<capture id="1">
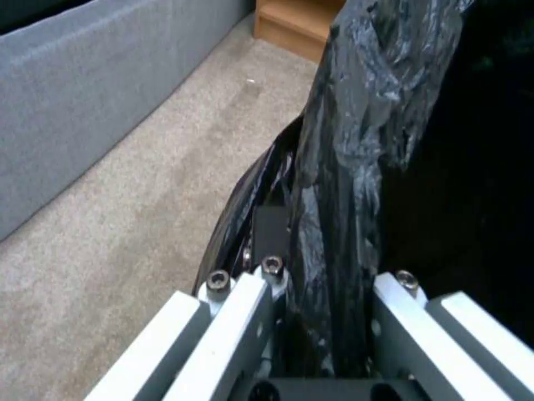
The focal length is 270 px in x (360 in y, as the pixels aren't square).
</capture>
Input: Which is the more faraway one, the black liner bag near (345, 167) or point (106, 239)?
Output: Point (106, 239).
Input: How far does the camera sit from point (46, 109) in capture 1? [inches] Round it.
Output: 15 inches.
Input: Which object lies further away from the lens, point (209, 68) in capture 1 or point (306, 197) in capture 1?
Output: Point (209, 68) in capture 1.
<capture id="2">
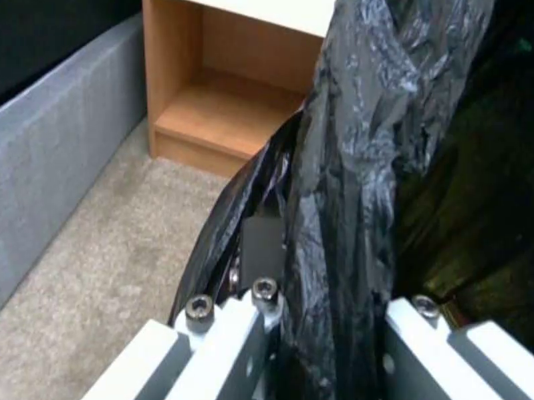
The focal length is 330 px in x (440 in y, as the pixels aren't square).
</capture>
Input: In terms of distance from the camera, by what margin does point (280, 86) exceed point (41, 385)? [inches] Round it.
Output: 21 inches.
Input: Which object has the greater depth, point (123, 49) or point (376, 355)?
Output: Point (123, 49).
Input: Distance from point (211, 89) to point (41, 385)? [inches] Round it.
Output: 24 inches.
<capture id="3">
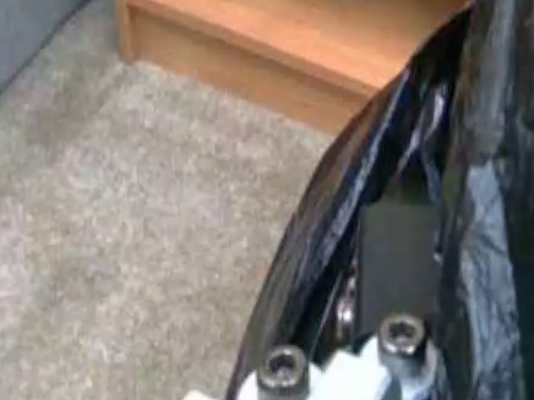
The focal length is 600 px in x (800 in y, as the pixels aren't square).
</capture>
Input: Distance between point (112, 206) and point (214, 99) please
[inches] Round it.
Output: 6 inches.
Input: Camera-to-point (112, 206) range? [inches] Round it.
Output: 22 inches.
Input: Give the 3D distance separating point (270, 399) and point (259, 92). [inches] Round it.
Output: 22 inches.
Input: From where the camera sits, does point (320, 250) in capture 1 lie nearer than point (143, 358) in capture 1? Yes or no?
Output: No.
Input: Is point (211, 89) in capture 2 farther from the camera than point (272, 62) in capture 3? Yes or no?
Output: Yes.
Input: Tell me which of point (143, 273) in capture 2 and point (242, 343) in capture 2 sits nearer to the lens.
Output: Point (242, 343) in capture 2.
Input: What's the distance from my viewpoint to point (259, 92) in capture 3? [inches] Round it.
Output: 25 inches.
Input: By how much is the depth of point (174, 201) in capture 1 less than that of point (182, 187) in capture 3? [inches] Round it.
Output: 4 inches.
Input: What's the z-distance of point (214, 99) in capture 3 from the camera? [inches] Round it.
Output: 25 inches.
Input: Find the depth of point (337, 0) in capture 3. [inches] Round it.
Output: 25 inches.
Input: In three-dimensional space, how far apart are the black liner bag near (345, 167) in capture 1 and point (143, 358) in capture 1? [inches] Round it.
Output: 3 inches.
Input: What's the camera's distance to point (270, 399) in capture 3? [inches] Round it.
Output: 4 inches.
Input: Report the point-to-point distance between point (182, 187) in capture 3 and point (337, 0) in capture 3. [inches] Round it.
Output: 9 inches.
